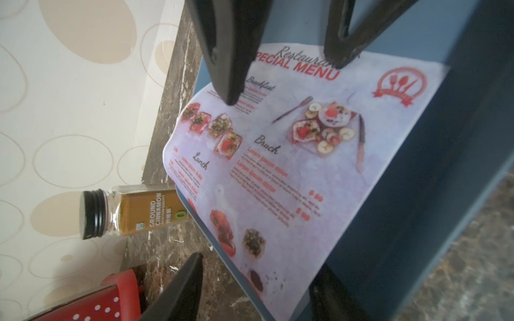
Q: In a selfie-style mirrored version of this photo, is the small bottle at (136, 209) on the right side?
A: yes
Q: For a viewer looking at a mirror reflection of this photo, which item sits on the right-hand side, the menu at (275, 164) or the small bottle at (136, 209)?
A: the small bottle
